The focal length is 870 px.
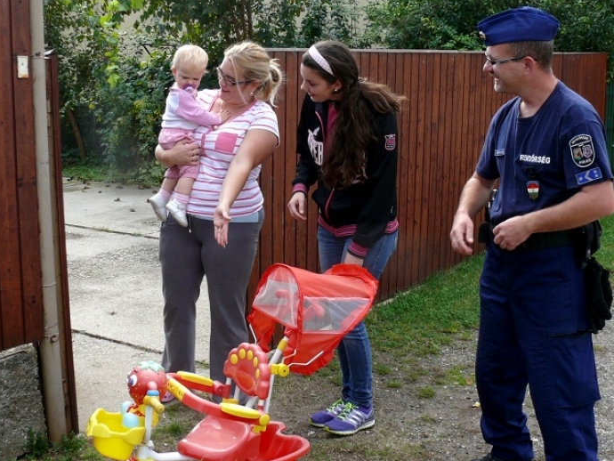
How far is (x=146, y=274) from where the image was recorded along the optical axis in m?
7.12

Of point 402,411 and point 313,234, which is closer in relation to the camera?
point 402,411

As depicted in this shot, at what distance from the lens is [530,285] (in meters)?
3.45

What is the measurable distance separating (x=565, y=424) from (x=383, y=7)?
724 centimetres

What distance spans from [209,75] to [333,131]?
543 centimetres

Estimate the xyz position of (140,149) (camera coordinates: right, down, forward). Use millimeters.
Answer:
(-2224, -1075, 11525)

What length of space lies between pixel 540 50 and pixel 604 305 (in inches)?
40.3

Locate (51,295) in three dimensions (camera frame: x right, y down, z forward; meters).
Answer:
(-1.15, 0.29, 3.89)

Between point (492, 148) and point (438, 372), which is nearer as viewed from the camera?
point (492, 148)

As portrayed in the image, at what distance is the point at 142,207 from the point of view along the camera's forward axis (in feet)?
33.0

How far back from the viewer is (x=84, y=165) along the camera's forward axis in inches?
526

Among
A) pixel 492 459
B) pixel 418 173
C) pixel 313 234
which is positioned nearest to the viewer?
pixel 492 459

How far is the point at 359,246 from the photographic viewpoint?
4.05m

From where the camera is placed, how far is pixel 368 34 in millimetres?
9841

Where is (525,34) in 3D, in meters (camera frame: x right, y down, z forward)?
(0.84, -0.76, 3.32)

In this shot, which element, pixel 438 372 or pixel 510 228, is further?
pixel 438 372

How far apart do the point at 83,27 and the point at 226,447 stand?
1017 cm

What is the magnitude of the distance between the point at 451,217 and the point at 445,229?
0.20 metres

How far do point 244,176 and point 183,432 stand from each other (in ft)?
4.31

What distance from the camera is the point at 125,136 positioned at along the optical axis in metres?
11.5

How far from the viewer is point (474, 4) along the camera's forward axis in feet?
31.5

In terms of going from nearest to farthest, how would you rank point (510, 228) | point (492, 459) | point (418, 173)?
point (510, 228) → point (492, 459) → point (418, 173)

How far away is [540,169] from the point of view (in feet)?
11.1
